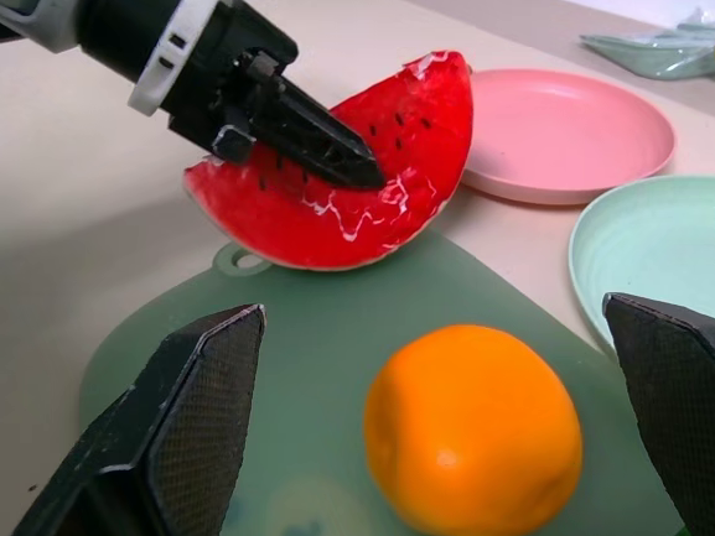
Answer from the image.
The estimated width of the round orange @ (472, 430) is 2.7 inches.
Seen from the camera, the round orange @ (472, 430) lies at a depth of 5.8 inches.
